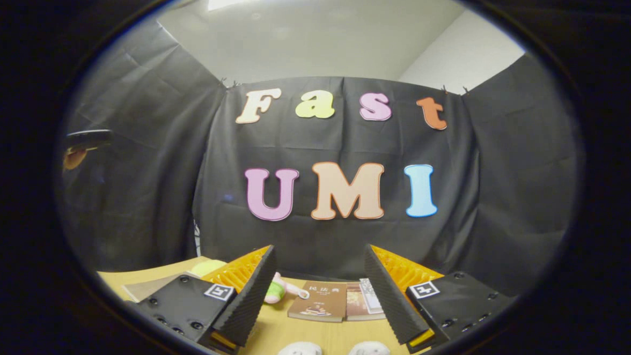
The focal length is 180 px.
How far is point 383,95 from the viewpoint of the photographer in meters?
1.104

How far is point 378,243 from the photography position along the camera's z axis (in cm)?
81.9

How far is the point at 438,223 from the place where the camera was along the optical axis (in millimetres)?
771

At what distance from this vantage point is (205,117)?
1.071 meters

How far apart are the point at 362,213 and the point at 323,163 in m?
0.382

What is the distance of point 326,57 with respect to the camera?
232.7 cm

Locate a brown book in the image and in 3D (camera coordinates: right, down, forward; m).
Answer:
(319, 301), at (0.006, 0.480, 0.455)

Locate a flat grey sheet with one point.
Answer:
(148,286)

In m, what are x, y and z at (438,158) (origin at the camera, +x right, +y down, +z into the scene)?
(0.761, -0.141, 0.902)

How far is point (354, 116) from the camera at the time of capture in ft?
3.523

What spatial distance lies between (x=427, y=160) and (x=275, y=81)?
1377 mm

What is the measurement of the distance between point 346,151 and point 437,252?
0.876 m

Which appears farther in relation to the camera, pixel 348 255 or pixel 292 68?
pixel 292 68

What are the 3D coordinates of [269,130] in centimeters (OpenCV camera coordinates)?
(-31.2, -36.7, 112.5)

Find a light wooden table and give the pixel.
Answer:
[309, 334]

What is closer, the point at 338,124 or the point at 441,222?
the point at 441,222

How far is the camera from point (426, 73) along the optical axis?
70.40 inches

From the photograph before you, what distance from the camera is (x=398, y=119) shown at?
102.5 centimetres

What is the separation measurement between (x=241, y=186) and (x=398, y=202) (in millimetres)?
932

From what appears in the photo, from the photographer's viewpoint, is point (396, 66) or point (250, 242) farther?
point (396, 66)
